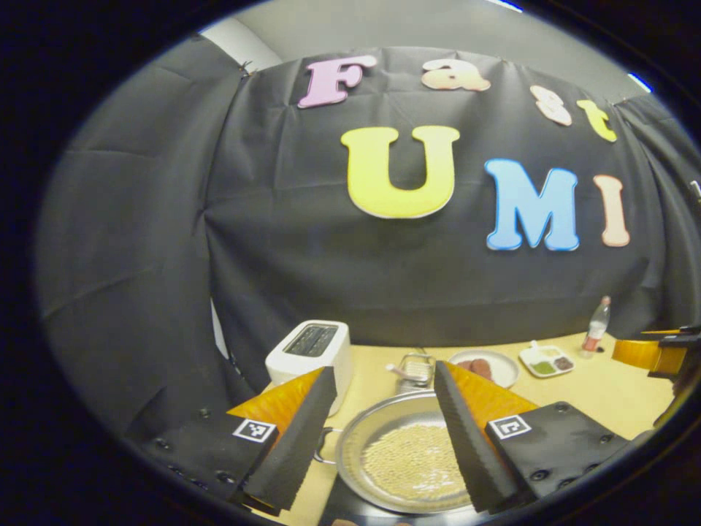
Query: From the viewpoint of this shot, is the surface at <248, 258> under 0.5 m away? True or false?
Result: False
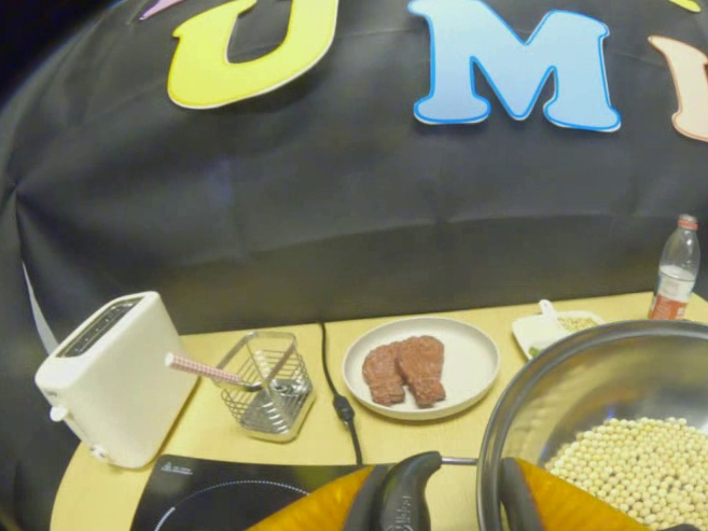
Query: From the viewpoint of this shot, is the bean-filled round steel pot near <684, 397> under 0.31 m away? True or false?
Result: True
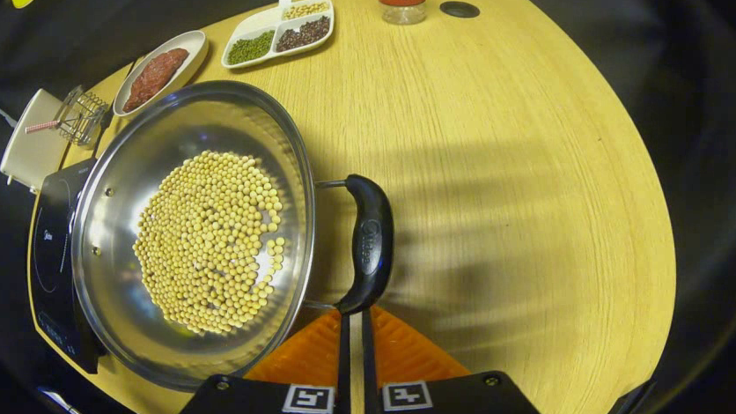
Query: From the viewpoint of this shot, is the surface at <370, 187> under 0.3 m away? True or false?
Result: True
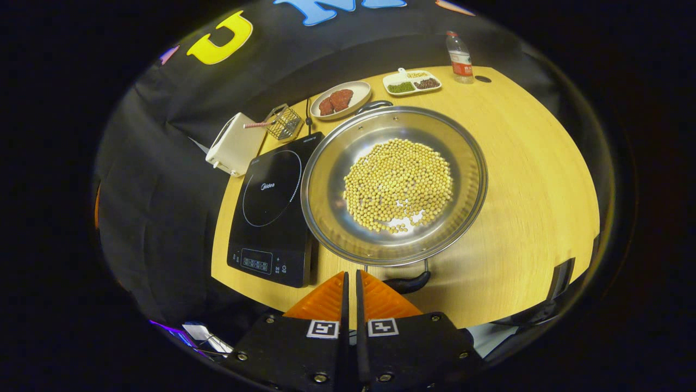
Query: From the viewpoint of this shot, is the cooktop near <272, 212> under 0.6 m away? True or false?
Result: True
